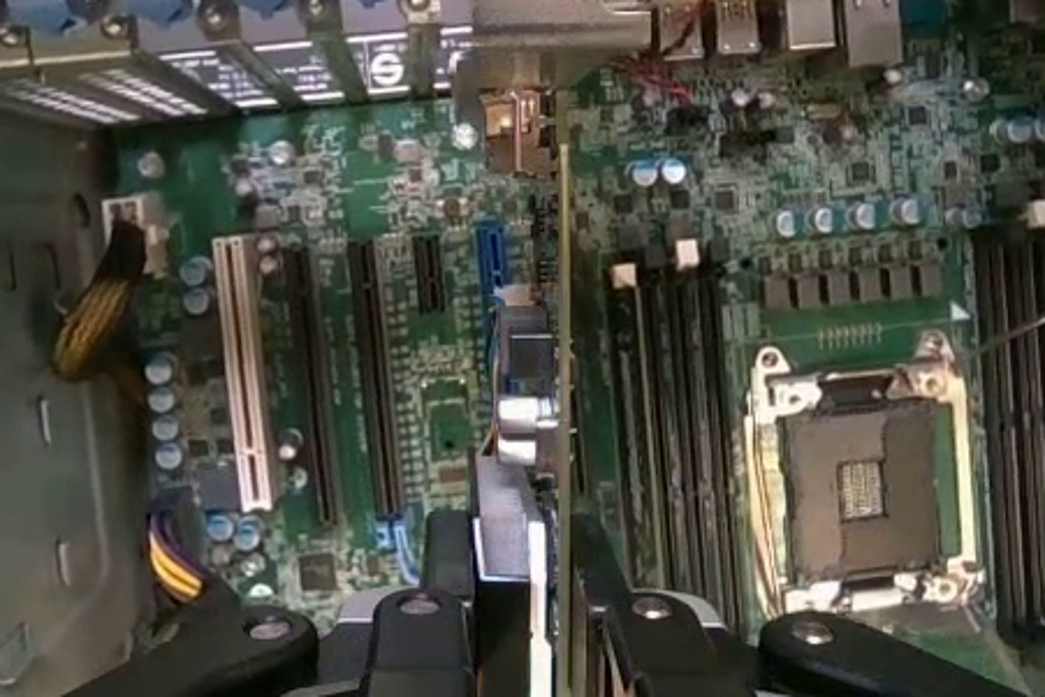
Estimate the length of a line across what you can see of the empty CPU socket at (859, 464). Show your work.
True size ≈ 7.9 cm
Edges: (852, 370), (871, 608)
Size in pixels = √((871 − 852)² + (608 − 370)²) = 239 px
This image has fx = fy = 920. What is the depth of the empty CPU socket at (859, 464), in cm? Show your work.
Depth = focal length × true size / size in pixels = 920 × 7.9 / 239 = 30.4 cm
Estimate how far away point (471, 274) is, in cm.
29.6
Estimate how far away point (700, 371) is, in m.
0.298
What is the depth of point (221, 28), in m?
0.183
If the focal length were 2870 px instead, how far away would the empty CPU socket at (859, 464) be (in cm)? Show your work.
Depth = focal length × true size / size in pixels = 2870 × 7.9 / 239 = 94.9 cm
